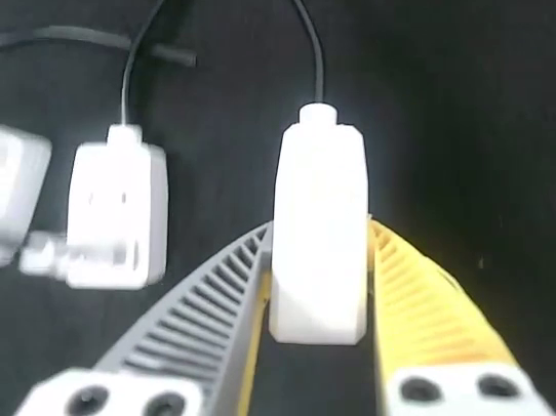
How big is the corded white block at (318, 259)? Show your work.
Real span ≈ 6.1 cm
Endpoints: (317, 344), (322, 104)
Span in pixels = √((322 - 317)² + (344 - 104)²) = 240 px
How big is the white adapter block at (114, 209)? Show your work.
Real span ≈ 5.8 cm
Endpoints: (111, 287), (118, 125)
Span in pixels = √((118 - 111)² + (287 - 125)²) = 162 px
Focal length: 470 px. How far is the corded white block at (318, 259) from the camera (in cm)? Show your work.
Depth = focal length · real span / span in pixels = 470 · 6.1 / 240 = 11.9 cm
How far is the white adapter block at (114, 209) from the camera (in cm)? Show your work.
Depth = focal length · real span / span in pixels = 470 · 5.8 / 162 = 16.8 cm
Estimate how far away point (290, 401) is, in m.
0.175
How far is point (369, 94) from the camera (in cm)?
18.3
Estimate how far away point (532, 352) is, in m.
0.174
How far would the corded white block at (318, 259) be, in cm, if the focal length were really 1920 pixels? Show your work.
Depth = focal length · real span / span in pixels = 1920 · 6.1 / 240 = 48.8 cm
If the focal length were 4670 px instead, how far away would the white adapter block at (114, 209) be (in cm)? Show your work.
Depth = focal length · real span / span in pixels = 4670 · 5.8 / 162 = 167.2 cm
